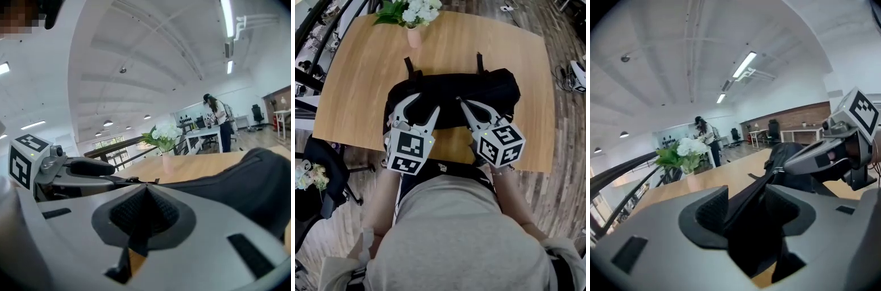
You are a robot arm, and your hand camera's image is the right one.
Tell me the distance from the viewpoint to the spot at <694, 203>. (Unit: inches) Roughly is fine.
Around 3 inches.
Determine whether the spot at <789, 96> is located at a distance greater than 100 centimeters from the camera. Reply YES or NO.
YES
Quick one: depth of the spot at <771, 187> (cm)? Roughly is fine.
9 centimeters or so.
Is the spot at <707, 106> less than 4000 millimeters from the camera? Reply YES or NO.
NO
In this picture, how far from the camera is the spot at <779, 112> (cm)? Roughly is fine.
It's 293 centimeters away.
